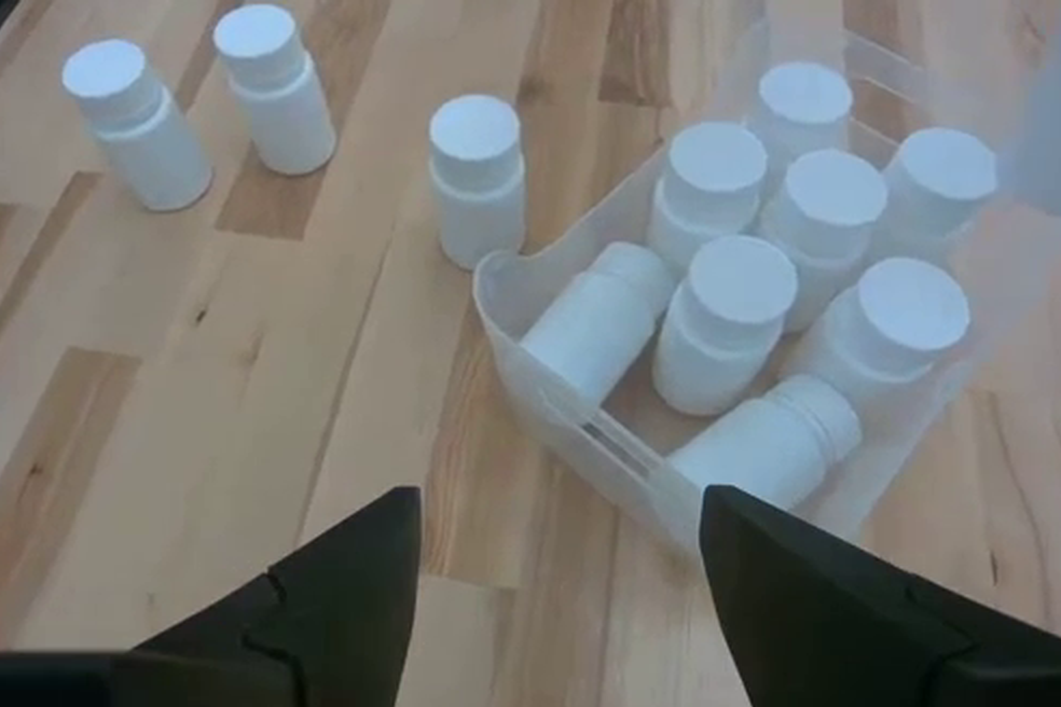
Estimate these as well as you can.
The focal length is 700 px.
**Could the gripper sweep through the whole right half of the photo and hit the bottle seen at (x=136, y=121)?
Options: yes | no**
no

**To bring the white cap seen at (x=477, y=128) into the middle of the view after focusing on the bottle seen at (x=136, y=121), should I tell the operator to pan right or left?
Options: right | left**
right

